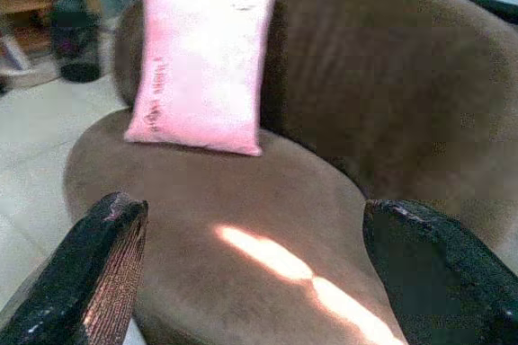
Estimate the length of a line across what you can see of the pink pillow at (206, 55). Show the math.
Physical size ≈ 23.1 cm
Edge pixels: (144, 48), (262, 62)
Size in pixels = sqrt((262 - 144)^2 + (62 - 48)^2) = 119 px
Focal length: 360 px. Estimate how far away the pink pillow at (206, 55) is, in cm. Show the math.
Depth = focal length * physical size / size in pixels = 360 * 23.1 / 119 = 69.9 cm
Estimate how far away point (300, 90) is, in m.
0.791
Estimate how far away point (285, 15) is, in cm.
78.1
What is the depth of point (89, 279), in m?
0.062
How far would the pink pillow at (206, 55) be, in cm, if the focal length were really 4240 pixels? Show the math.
Depth = focal length * physical size / size in pixels = 4240 * 23.1 / 119 = 823.1 cm
